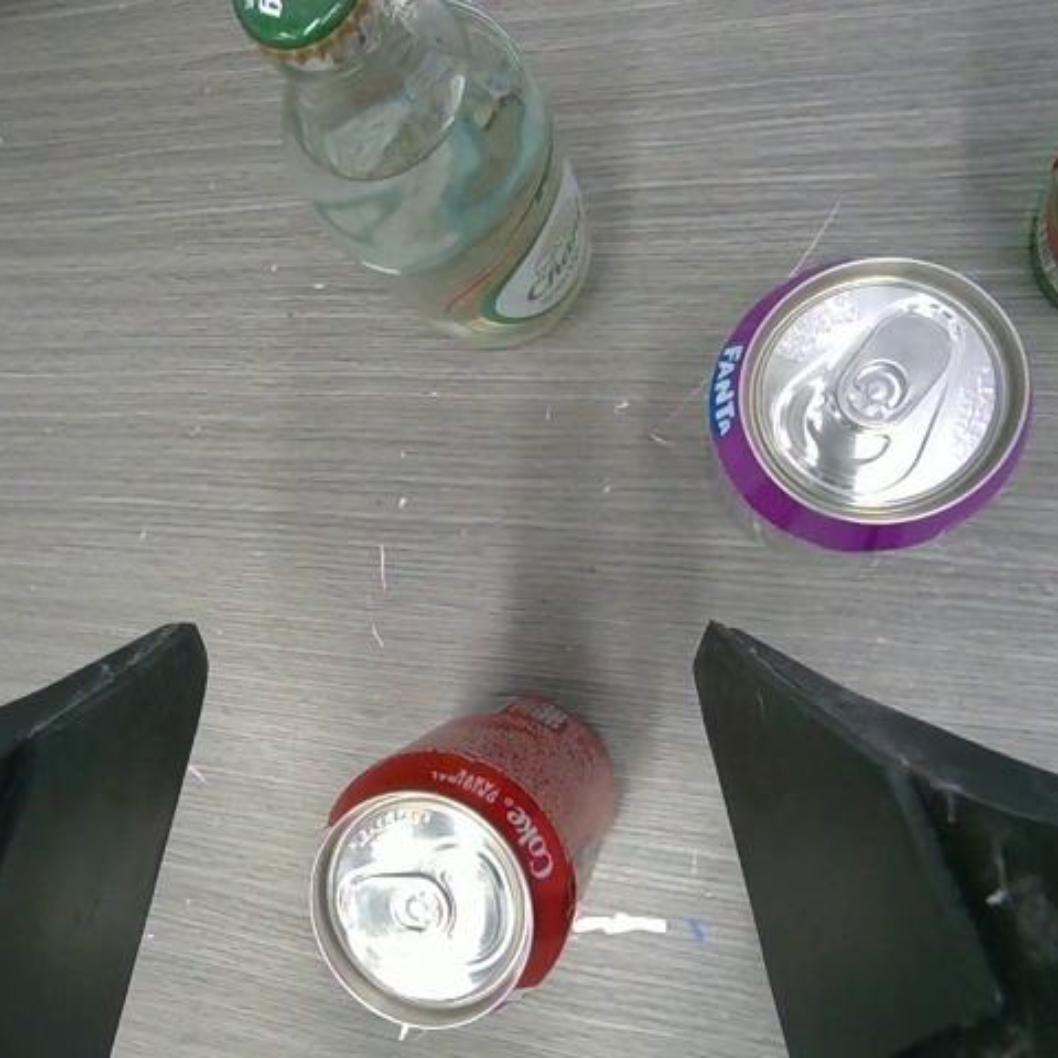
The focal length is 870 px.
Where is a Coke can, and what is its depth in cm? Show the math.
Location: (455, 860)
Edges: (333, 811), (577, 900)
Apparent size = √((577 − 333)² + (900 − 811)²) = 260 px
Actual size ≈ 6.1 cm
Distance = focal length × actual size ÷ apparent size = 870 × 6.1 ÷ 260 = 20.4 cm
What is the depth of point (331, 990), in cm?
32.4
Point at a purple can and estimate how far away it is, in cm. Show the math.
Location: (871, 391)
Edges: (869, 258), (869, 549)
Apparent size = 549 − 258 = 291 px
Actual size ≈ 6.0 cm
Distance = focal length × actual size ÷ apparent size = 870 × 6.0 ÷ 291 = 17.9 cm
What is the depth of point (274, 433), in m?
0.337
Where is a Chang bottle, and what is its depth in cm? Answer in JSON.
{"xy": [424, 155], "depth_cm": 18.8}
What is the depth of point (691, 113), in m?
0.295
